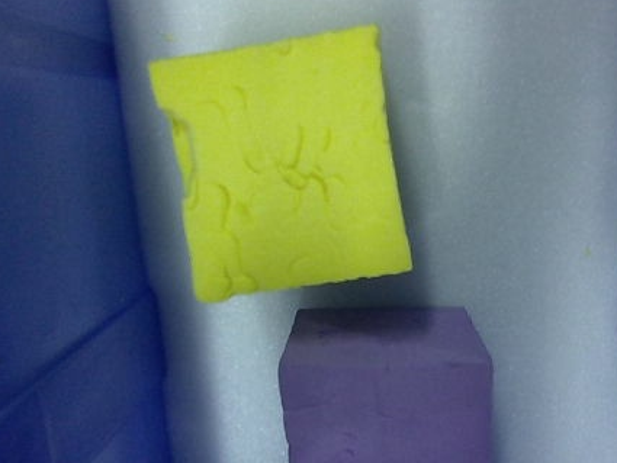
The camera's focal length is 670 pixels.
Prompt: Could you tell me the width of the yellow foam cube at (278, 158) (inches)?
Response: About 2.2 inches.

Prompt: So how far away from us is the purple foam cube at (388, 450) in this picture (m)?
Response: About 0.189 meters.

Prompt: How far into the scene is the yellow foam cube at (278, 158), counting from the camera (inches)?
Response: About 6.8 inches.

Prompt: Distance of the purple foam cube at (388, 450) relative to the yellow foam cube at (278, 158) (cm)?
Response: About 8.6 centimeters.

